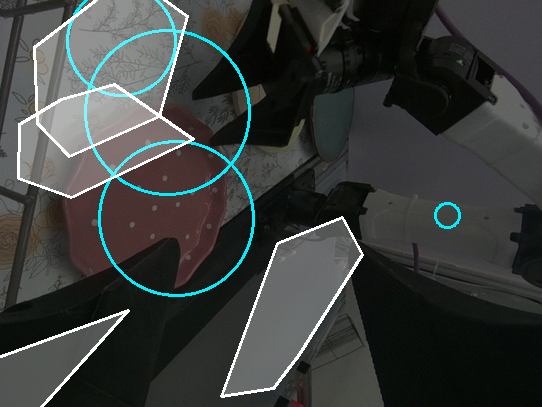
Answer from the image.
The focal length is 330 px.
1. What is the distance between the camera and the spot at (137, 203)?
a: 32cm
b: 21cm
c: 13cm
a: 32cm
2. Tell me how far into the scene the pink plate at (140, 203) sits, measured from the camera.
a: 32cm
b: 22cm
a: 32cm
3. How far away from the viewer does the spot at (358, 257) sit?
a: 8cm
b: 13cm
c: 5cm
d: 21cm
b: 13cm
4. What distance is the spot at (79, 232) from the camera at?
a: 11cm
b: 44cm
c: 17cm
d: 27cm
d: 27cm
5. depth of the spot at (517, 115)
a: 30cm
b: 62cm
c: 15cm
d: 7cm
a: 30cm
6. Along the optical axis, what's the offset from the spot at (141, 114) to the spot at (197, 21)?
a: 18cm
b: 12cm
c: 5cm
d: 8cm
c: 5cm
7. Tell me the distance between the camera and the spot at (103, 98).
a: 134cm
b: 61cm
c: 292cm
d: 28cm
d: 28cm
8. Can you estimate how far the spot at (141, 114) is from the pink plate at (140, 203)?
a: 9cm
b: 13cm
a: 9cm
